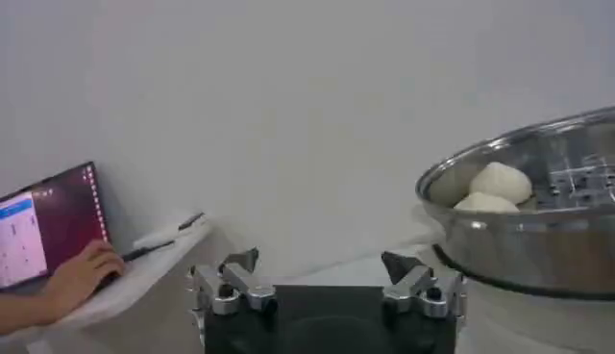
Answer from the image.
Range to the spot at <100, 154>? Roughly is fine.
81 cm

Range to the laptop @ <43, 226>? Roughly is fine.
81 cm

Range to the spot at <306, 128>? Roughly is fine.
71 cm

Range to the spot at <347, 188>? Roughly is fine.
72 cm

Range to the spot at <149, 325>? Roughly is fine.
89 cm

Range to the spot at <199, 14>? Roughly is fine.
70 cm

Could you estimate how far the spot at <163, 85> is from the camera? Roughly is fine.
74 cm

